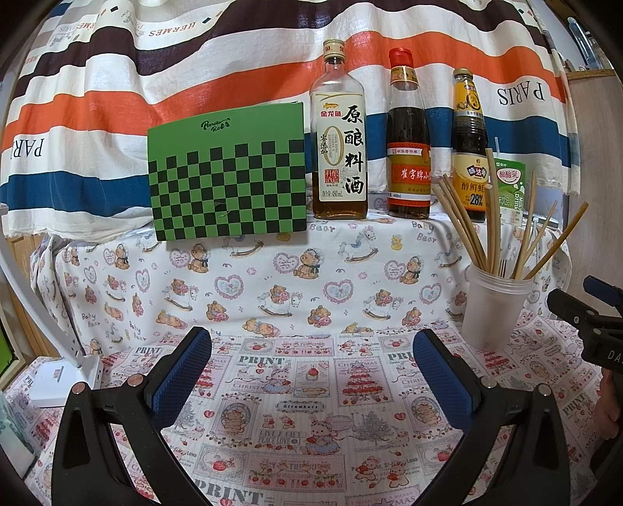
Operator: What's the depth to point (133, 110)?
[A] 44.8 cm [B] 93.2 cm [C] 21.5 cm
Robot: C
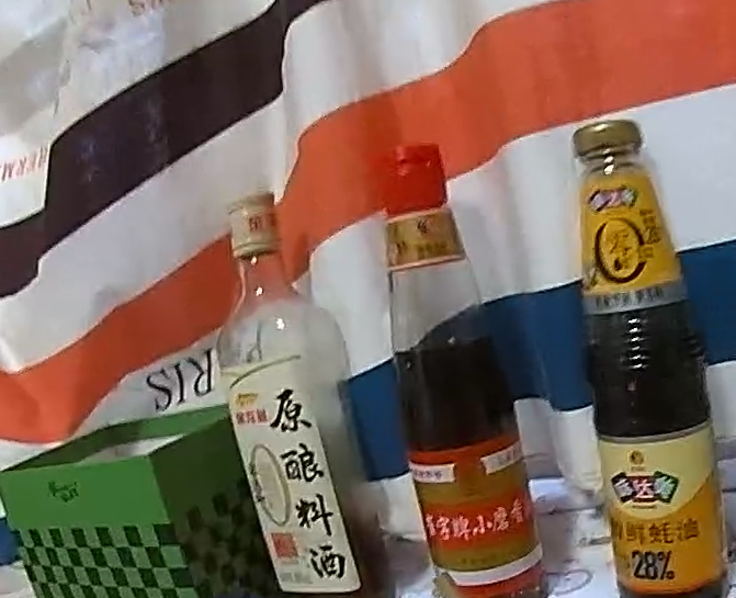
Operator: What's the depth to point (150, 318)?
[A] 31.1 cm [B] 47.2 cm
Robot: B
